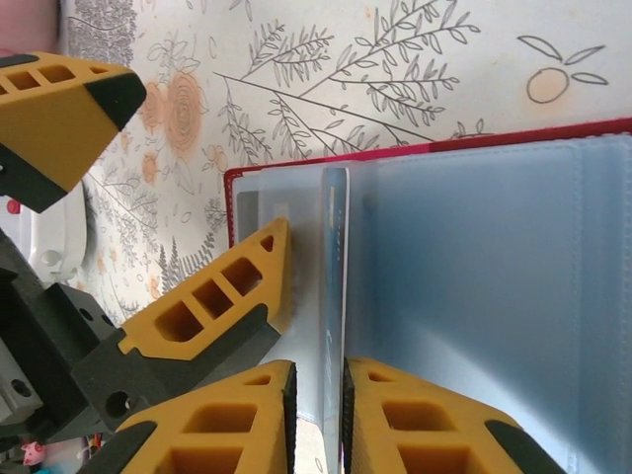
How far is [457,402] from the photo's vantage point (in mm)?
69

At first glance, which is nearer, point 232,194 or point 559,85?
point 559,85

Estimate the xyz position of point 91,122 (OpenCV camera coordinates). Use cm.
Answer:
(-9.6, -4.8, 16.4)

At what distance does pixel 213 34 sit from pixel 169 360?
0.154m

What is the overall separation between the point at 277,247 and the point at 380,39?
0.073 metres

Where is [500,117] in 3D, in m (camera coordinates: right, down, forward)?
(0.046, -0.030, 0.098)

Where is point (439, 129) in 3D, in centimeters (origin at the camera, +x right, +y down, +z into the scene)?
(3.5, -3.0, 11.0)

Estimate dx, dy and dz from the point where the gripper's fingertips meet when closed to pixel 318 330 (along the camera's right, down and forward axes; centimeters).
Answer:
(0.0, -0.2, 3.9)

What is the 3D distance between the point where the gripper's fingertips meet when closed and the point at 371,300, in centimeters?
3.3

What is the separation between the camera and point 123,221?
29.5 centimetres

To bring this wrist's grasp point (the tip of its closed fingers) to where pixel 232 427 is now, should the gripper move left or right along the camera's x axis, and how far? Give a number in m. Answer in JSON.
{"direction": "left", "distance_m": 0.017}

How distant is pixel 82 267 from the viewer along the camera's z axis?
0.392m

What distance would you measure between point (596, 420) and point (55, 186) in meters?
0.208

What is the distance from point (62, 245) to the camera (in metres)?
0.327

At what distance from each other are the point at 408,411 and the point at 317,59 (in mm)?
119

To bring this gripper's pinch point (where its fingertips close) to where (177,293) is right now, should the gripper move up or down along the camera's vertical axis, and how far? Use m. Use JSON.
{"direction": "up", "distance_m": 0.018}

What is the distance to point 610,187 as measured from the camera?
7.9cm

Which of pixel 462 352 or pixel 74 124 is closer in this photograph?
pixel 462 352

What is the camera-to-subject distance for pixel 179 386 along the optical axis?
0.318 feet

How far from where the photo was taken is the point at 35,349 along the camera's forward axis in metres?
0.120

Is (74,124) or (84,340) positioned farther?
(74,124)

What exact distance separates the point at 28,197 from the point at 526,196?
0.190 metres

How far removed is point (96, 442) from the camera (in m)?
0.385

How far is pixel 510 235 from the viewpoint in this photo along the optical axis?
0.299ft

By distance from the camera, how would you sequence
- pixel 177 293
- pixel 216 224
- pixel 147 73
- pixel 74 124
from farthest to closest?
pixel 147 73 > pixel 216 224 > pixel 74 124 > pixel 177 293

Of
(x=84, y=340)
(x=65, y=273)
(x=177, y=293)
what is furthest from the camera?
(x=65, y=273)

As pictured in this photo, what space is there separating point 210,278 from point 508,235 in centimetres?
8.1
